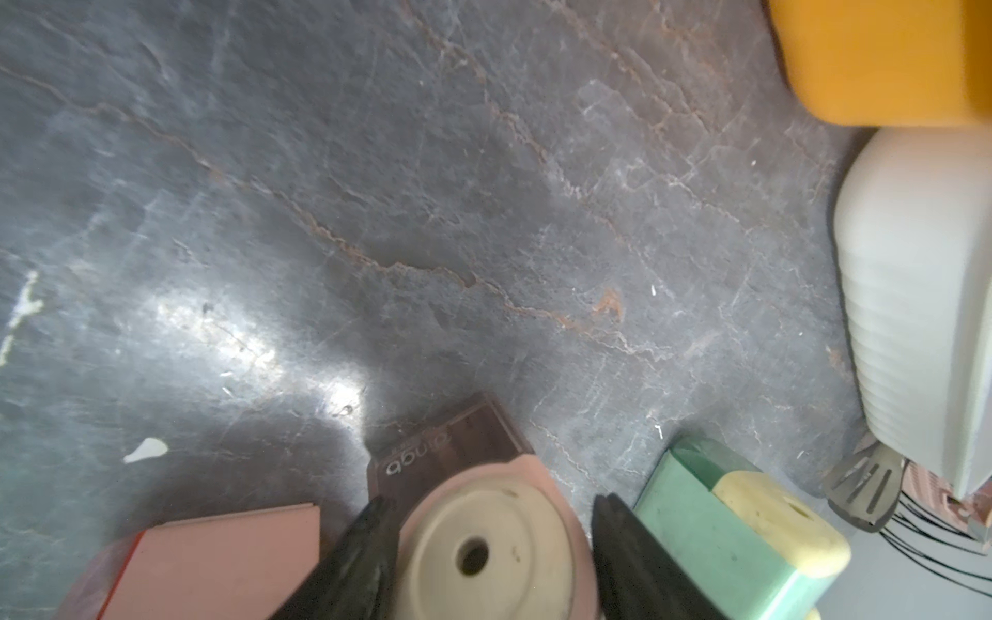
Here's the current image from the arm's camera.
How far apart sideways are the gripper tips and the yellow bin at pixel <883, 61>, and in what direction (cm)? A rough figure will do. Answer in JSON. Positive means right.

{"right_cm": 13}

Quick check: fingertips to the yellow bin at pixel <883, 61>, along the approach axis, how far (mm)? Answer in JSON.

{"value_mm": 70}

